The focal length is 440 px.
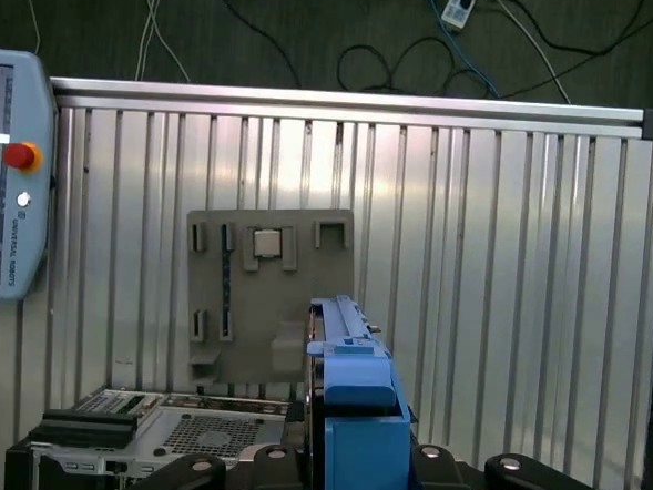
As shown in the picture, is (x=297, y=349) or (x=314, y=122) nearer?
(x=297, y=349)

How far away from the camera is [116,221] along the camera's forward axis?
55.5 cm

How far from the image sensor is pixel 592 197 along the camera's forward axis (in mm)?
564

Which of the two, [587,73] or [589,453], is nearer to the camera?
[589,453]

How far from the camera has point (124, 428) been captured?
1.350 ft

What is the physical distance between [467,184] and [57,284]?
541 mm

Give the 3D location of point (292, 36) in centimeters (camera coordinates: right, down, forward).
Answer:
(-11.1, -66.8, 141.3)

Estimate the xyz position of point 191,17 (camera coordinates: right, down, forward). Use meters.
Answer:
(-0.436, -0.734, 1.412)

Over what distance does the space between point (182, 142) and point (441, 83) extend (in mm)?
1091

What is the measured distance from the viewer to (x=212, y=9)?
141.2 cm

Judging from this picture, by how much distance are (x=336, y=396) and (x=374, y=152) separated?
47.9 centimetres

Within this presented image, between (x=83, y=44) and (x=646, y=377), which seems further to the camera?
(x=83, y=44)

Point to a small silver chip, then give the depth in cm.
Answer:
(267, 243), 54.0 cm

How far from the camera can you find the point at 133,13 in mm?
1409

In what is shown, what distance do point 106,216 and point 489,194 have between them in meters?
0.49

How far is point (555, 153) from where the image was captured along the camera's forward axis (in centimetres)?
56.2

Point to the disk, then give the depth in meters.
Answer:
(350,365), 0.115 meters

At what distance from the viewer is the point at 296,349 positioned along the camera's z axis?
1.358ft

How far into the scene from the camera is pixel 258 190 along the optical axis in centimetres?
55.7
